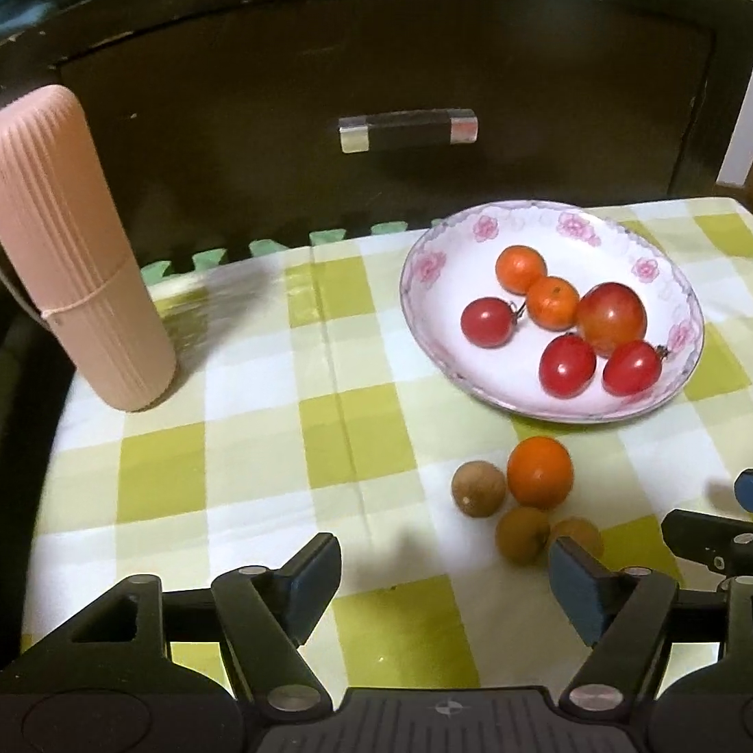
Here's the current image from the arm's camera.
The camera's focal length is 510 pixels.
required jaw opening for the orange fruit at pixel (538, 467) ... 3.1 cm
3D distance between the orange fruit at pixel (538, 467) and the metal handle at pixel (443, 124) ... 22.3 cm
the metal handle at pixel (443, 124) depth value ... 28.5 cm
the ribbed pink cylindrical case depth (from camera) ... 18.3 cm
